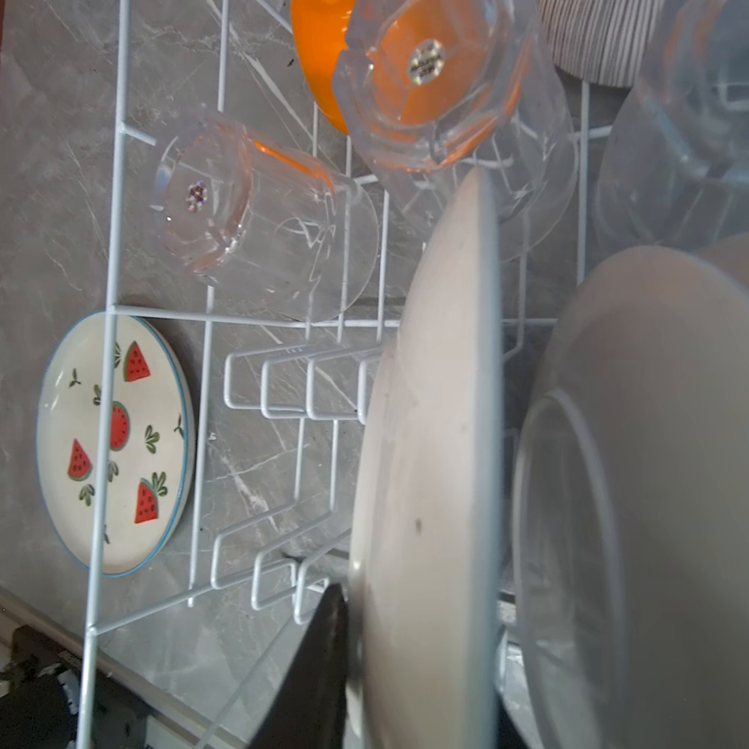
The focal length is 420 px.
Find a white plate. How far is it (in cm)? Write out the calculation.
Location: (149, 474)
Opposite edges: (104, 573), (124, 316)
Span in the image = √((124 − 104)² + (573 − 316)²) = 258 px
Real span ≈ 20.7 cm
Distance from the camera = focal length × real span ÷ span in the image = 420 × 20.7 ÷ 258 = 33.7 cm
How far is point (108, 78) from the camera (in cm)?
40.2
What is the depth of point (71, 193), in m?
0.423
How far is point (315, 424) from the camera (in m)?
0.282
